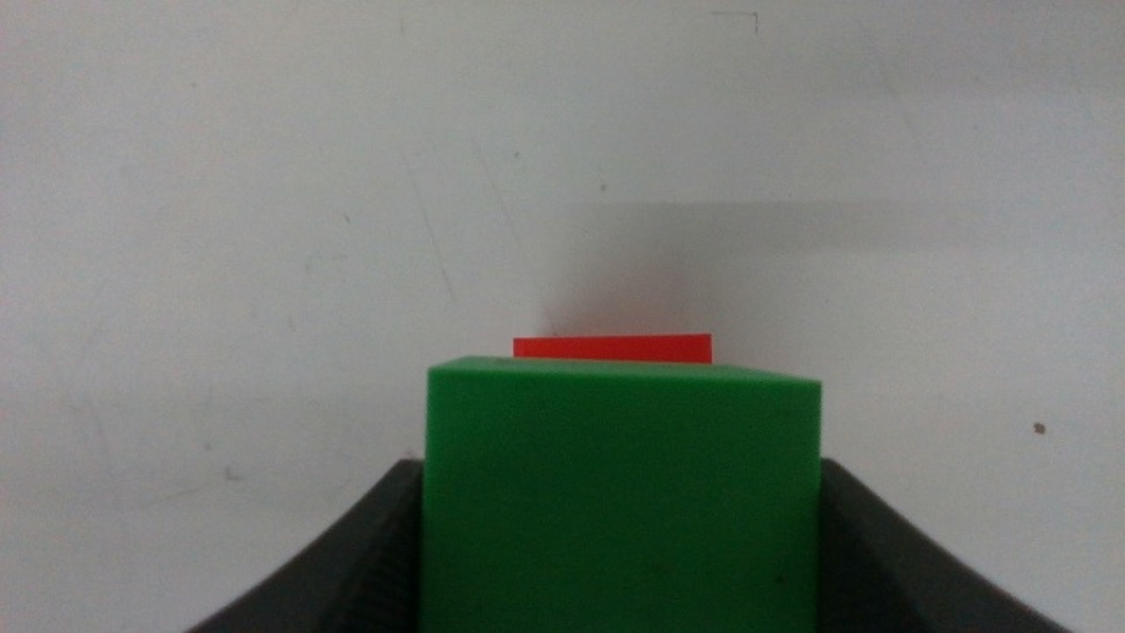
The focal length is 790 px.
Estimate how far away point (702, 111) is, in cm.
25.4
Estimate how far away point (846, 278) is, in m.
0.244
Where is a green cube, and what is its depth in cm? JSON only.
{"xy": [623, 475], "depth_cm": 10.5}
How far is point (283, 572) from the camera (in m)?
0.086
